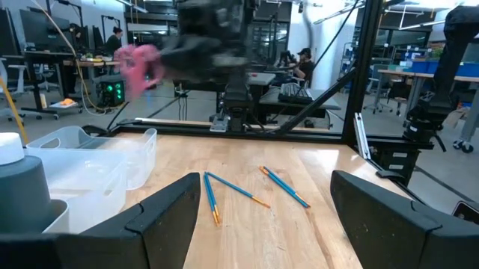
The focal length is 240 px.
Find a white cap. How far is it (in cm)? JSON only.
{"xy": [12, 154], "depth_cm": 21.4}
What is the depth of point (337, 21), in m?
5.331
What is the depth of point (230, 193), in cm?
46.2
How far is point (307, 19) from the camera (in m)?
5.327
